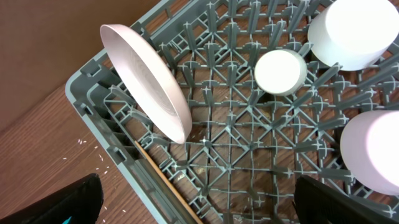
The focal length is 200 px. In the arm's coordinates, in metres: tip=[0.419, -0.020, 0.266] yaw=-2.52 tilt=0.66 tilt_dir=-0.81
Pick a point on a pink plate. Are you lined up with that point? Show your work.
Pink plate: at (146, 78)
Spot straight below the gripper: (214, 164)
Gap right in the picture ≈ -0.101 m
Gap up in the picture ≈ 0.130 m
Picture right, in the arm's axes = (cos(yaw), sin(yaw)) = (cos(-2.52), sin(-2.52)) = (-0.813, -0.582)
Picture up, in the arm's axes = (-sin(yaw), cos(yaw)) = (0.582, -0.813)
Move = gap right × picture right + gap up × picture up = -0.101 × (-0.813, -0.582) + 0.130 × (0.582, -0.813) = (0.158, -0.047) m
Target = tip + move = (0.419, -0.020) + (0.158, -0.047) = (0.577, -0.067) m
Length of the move = √(0.158² + (-0.047)²) = 0.165 m
Lined up (within 0.02 m)? 0.165 ≥ 0.02, so no
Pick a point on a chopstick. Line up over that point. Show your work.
Chopstick: at (165, 180)
Spot straight below the gripper: (214, 164)
Gap right in the picture ≈ -0.082 m
Gap up in the picture ≈ -0.027 m
Picture right, in the arm's axes = (cos(yaw), sin(yaw)) = (cos(-2.52), sin(-2.52)) = (-0.813, -0.582)
Picture up, in the arm's axes = (-sin(yaw), cos(yaw)) = (0.582, -0.813)
Move = gap right × picture right + gap up × picture up = -0.082 × (-0.813, -0.582) + (-0.027) × (0.582, -0.813) = (0.051, 0.070) m
Target = tip + move = (0.419, -0.020) + (0.051, 0.070) = (0.470, 0.050) m
Length of the move = √(0.051² + 0.070²) = 0.087 m
Lined up before moving (within 0.02 m)? 0.087 ≥ 0.02, so no
